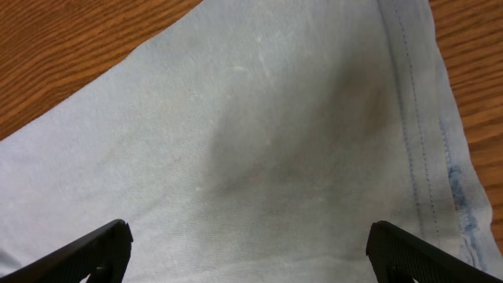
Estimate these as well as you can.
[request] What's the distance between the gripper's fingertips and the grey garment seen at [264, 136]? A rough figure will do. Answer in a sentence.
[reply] The grey garment seen at [264, 136] sits 6 centimetres from the gripper's fingertips.
